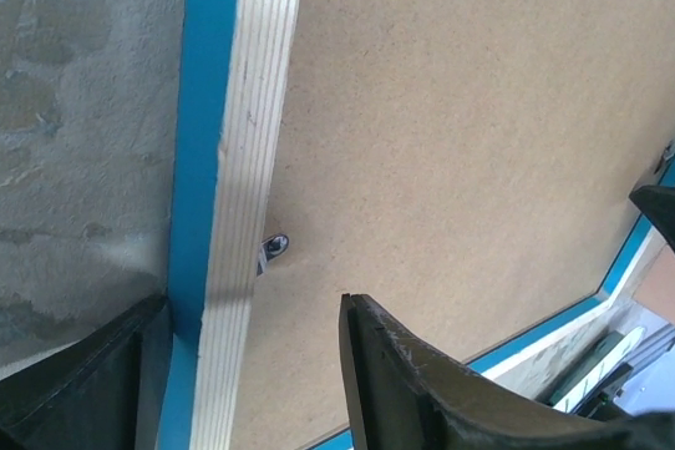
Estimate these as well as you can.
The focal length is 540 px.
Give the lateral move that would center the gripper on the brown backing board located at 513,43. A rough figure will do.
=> Right by 8 cm.
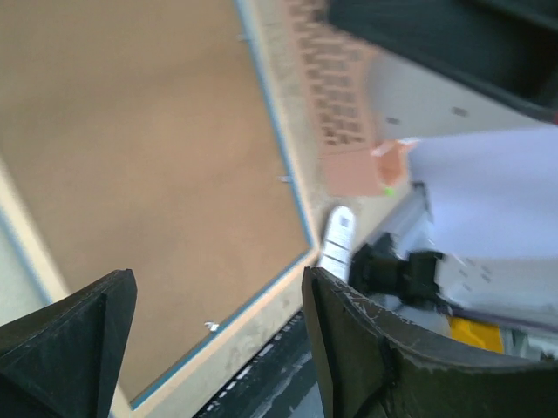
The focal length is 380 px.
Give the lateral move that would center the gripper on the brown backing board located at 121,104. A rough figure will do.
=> Left by 10 cm.
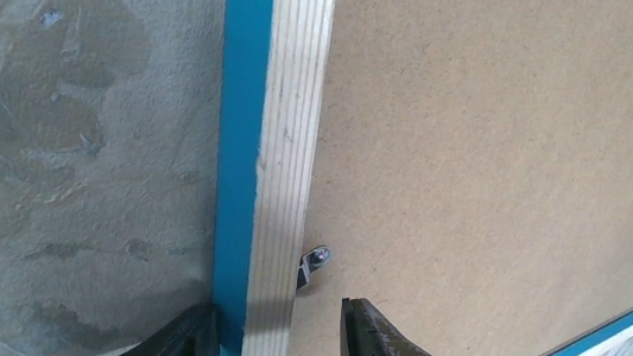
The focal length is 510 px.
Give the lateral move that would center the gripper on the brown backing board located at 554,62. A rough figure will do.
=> Right by 9 cm.
